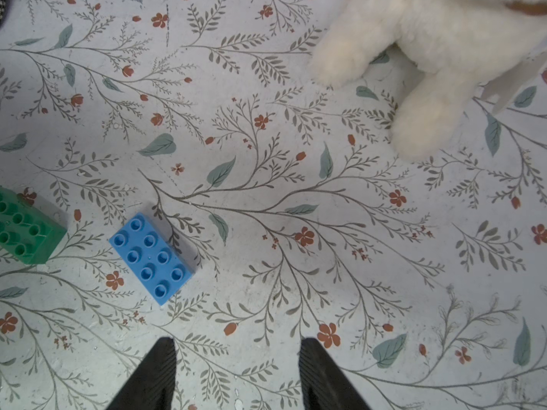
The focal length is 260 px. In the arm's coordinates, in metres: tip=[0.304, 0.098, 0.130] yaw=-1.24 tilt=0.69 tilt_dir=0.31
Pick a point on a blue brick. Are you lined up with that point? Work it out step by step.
Blue brick: pixel (153, 260)
Going straight down, the gripper lands at: (235, 308)
Offset right in the image: about -0.064 m
Offset up in the image: about 0.035 m
Image right, in the arm's axes = (cos(yaw), sin(yaw)) = (cos(-1.24), sin(-1.24)) = (0.325, -0.946)
Image up, in the arm's axes = (-sin(yaw), cos(yaw)) = (0.946, 0.325)
Move = offset right * image right + offset up * image up = -0.064 * (0.325, -0.946) + 0.035 * (0.946, 0.325) = (0.012, 0.072) m
New position = tip + move = (0.304, 0.098) + (0.012, 0.072) = (0.316, 0.170) m
Distance to move = sqrt(0.012^2 + 0.072^2) = 0.073 m
Lined up (within 0.02 m)? 0.073 >= 0.02, so no
